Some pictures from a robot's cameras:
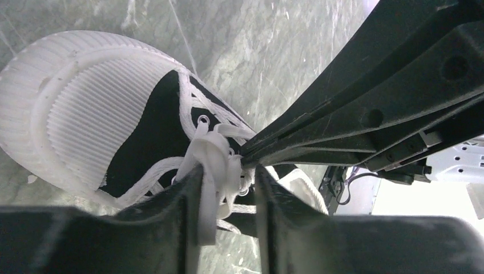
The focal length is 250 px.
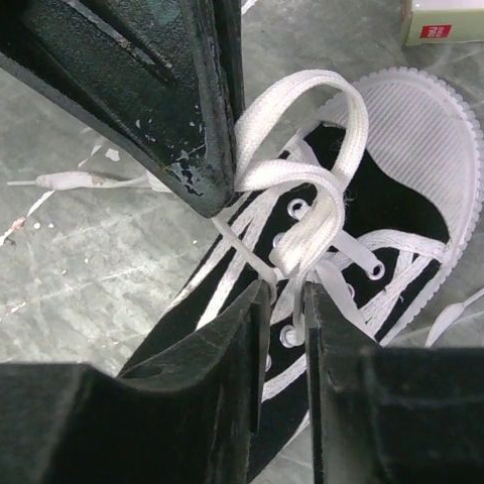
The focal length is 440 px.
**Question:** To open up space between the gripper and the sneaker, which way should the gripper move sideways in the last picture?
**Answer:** left

